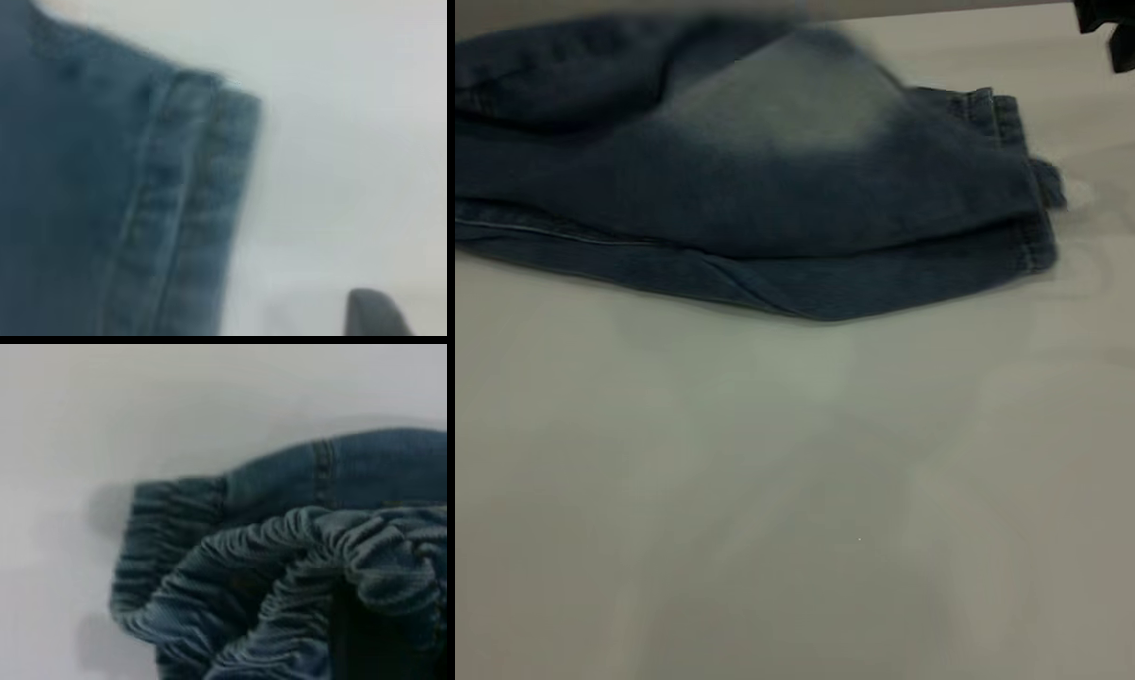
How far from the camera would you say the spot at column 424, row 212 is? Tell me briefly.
The spot at column 424, row 212 sits about 24.4 centimeters away.
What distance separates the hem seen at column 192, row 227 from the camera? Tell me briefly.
Its depth is about 23.6 centimeters.
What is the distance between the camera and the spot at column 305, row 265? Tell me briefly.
Depth: 23.8 centimeters.
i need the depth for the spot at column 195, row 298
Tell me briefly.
It's 22.9 centimeters away.
